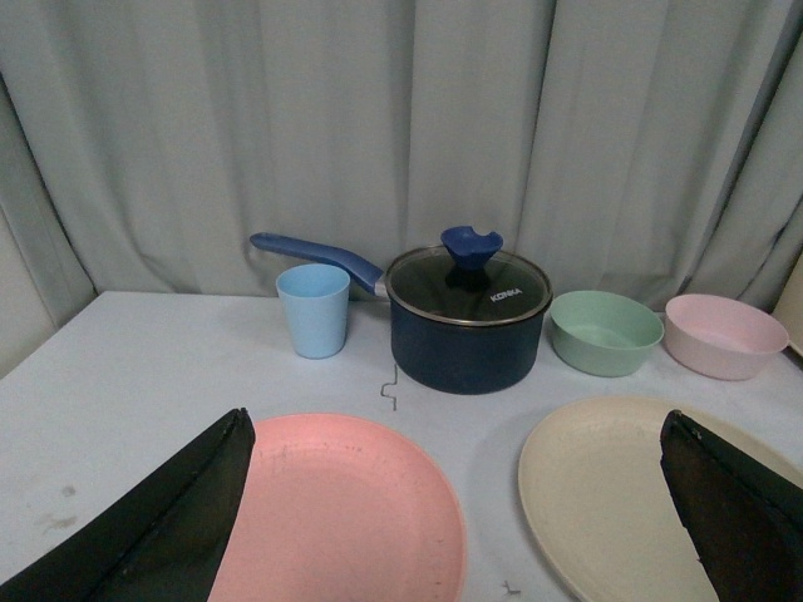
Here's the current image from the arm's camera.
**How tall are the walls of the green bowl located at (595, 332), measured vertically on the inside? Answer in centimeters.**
4.0

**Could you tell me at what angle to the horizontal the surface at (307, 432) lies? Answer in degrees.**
41

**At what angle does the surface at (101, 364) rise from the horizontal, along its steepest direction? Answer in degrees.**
0

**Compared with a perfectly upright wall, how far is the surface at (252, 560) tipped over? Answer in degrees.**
88

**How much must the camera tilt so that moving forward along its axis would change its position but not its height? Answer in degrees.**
31

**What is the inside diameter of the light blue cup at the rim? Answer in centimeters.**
6.8

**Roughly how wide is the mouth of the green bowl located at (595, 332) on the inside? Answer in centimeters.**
11.4

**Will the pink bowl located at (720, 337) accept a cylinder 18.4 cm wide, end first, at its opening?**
no

